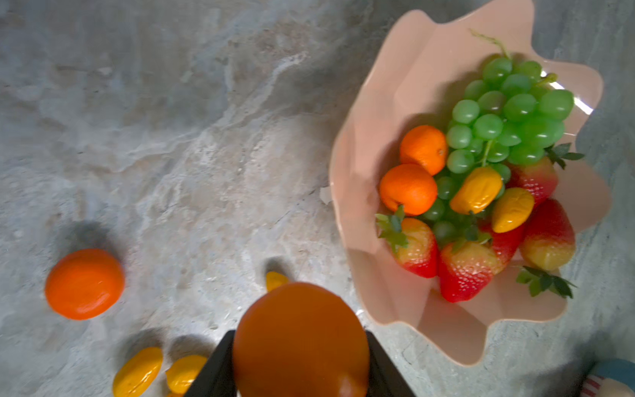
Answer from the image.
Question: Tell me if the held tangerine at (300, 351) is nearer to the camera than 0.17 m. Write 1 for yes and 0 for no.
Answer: 1

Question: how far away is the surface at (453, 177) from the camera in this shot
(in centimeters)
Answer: Around 22.8 cm.

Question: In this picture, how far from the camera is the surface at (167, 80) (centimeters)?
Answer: About 18.1 cm from the camera.

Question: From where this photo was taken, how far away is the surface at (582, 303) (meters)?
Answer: It's roughly 0.353 m from the lens.

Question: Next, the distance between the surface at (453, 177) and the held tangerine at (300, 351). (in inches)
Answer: approx 8.1 in

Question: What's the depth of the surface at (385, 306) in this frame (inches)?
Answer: Its depth is about 7.6 in.

